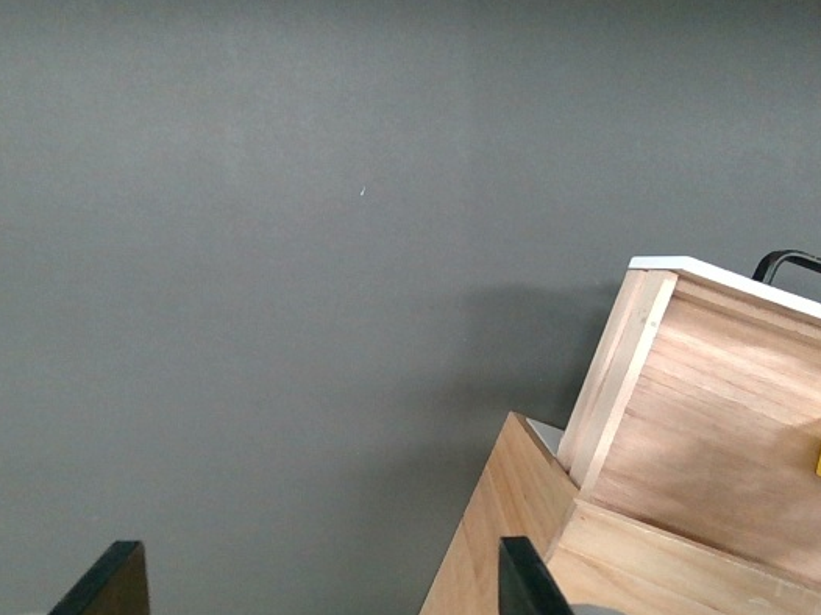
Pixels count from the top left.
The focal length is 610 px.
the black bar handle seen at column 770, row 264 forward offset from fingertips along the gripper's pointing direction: 27 centimetres
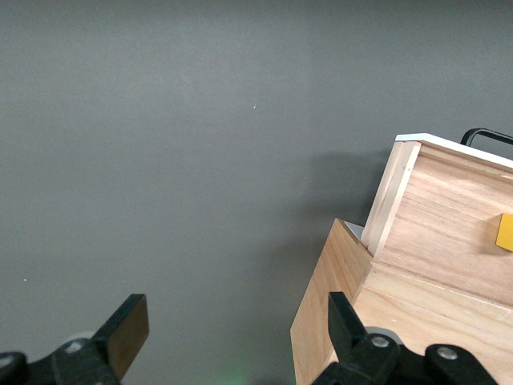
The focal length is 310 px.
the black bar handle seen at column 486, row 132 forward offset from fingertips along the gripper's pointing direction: 26 centimetres
